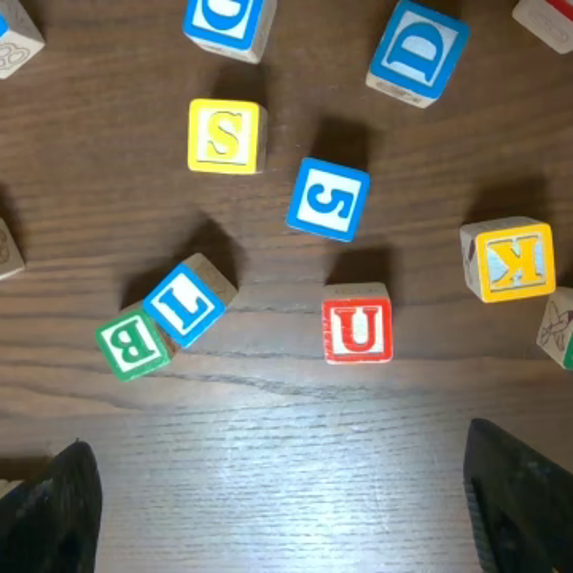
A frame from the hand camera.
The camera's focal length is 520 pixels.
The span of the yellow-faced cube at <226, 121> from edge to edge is 0.032m.
